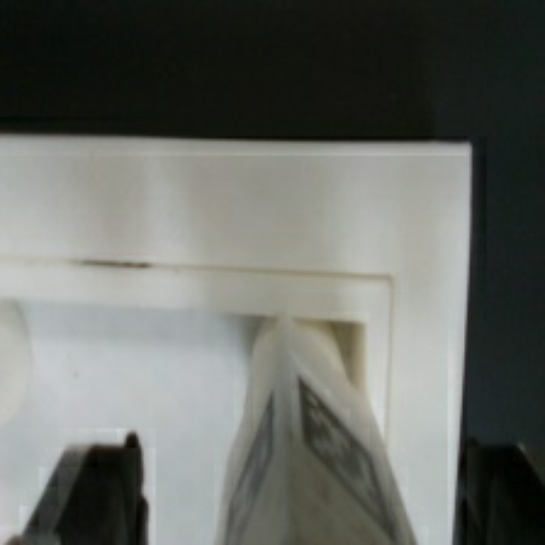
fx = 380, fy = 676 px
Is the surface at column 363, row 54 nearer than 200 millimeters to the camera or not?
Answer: Yes
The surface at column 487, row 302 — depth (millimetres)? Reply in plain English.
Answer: 134 millimeters, roughly.
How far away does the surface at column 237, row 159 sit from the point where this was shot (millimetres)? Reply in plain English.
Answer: The surface at column 237, row 159 sits about 105 millimeters away.
